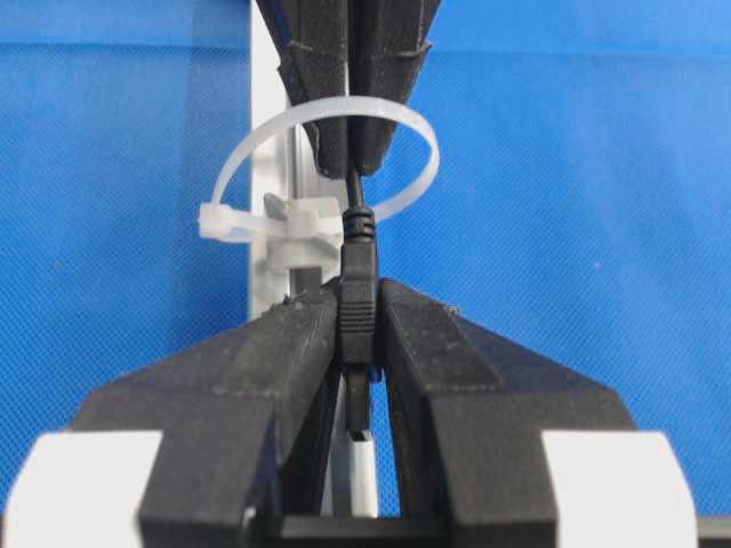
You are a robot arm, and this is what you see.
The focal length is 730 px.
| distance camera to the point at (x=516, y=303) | 21.8 cm. |
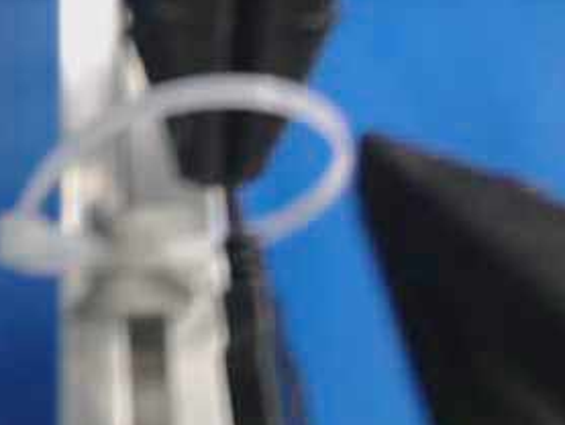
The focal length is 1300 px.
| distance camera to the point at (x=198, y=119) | 19.7 cm. |
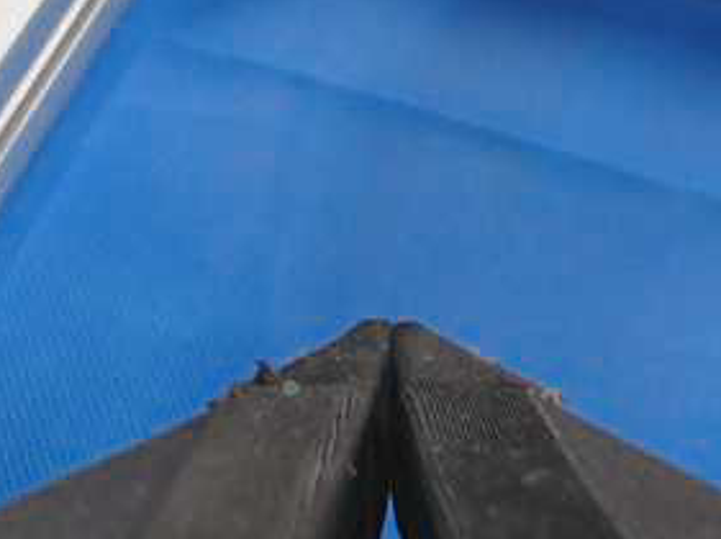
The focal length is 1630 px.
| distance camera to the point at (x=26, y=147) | 29.0 cm. |
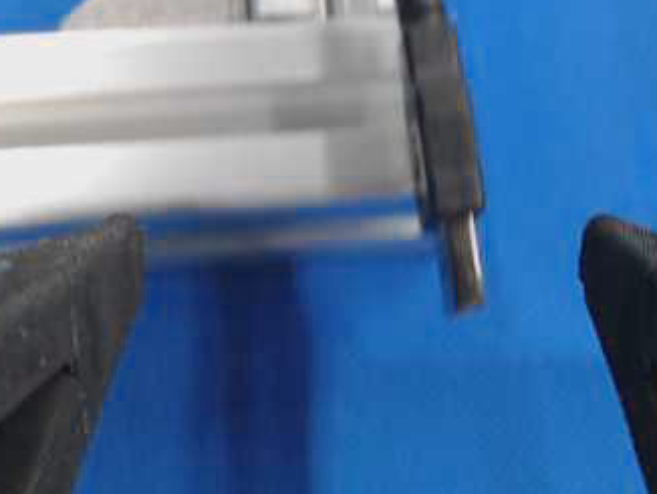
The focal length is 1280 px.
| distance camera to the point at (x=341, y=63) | 19.3 cm. |
